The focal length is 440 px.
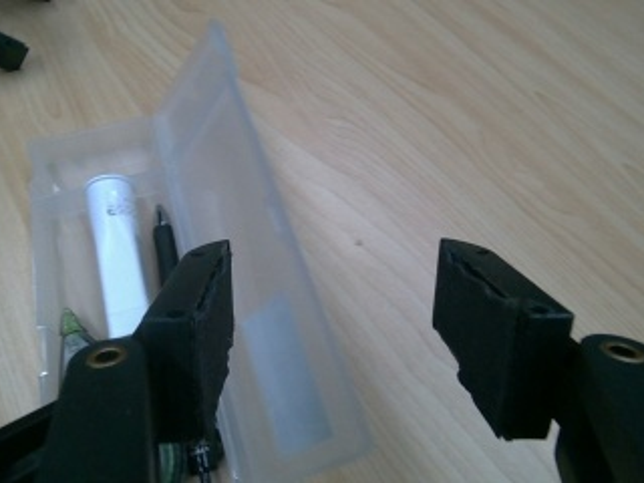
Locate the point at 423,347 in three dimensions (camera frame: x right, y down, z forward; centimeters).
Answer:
(5.0, 5.3, 22.1)

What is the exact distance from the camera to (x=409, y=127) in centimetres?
29.3

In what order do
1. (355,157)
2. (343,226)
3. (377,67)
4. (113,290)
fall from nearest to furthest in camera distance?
(113,290)
(343,226)
(355,157)
(377,67)

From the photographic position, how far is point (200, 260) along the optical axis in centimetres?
9.1

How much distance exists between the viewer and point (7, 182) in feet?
0.807

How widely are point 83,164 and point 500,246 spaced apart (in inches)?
9.87

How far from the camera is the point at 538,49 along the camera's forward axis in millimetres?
343

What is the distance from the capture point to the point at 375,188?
0.874 ft

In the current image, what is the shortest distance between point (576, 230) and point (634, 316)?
0.055 meters

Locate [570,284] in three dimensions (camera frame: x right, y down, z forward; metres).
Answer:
(0.135, 0.024, 0.246)

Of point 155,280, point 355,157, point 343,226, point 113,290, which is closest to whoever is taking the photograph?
point 113,290

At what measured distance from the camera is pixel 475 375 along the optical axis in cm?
8.4

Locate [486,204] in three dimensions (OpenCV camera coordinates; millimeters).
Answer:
(98, -22, 268)

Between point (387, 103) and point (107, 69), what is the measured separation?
0.645 feet

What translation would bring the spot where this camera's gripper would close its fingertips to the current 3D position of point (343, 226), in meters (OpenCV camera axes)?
(0.009, -0.015, 0.139)

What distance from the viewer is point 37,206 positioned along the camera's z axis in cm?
23.9

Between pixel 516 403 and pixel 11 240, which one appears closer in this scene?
pixel 516 403

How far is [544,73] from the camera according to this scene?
33.0 cm

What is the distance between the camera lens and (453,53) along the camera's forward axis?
0.333 m

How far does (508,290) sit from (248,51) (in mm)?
295

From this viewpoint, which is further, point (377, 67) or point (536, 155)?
point (377, 67)

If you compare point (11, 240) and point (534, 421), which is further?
point (11, 240)

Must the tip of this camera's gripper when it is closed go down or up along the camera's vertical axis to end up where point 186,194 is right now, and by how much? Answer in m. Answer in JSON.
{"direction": "up", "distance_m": 0.034}

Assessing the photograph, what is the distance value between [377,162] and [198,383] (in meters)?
0.225

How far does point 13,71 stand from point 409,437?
33.8cm

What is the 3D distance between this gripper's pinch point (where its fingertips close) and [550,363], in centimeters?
5.5

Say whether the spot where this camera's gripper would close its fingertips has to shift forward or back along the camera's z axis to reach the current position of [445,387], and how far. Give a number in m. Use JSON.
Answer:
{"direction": "forward", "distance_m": 0.100}
